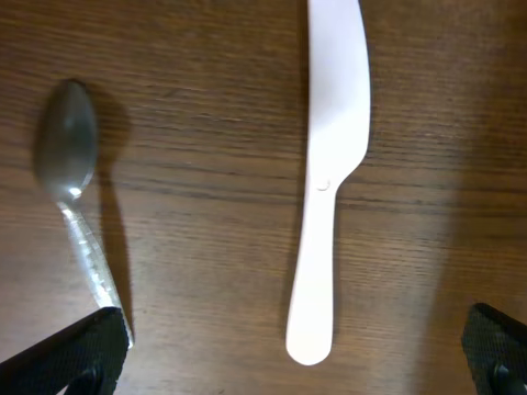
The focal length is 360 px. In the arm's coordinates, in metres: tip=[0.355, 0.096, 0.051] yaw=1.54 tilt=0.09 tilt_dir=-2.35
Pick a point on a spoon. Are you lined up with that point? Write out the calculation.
Spoon: at (66, 143)
Going straight down, the gripper lands at: (304, 224)
Offset right in the image ~ -0.090 m
Offset up in the image ~ 0.035 m
Image right, in the arm's axes = (cos(yaw), sin(yaw)) = (cos(1.54), sin(1.54)) = (0.031, 1.000)
Image up, in the arm's axes = (-sin(yaw), cos(yaw)) = (-1.000, 0.031)
Move = offset right * image right + offset up * image up = -0.090 * (0.031, 1.000) + 0.035 * (-1.000, 0.031) = (-0.038, -0.089) m
New position = tip + move = (0.355, 0.096) + (-0.038, -0.089) = (0.317, 0.007) m
Distance to move = sqrt((-0.038)**2 + (-0.089)**2) = 0.097 m
Lined up (within 0.02 m)? 0.097 >= 0.02, so no
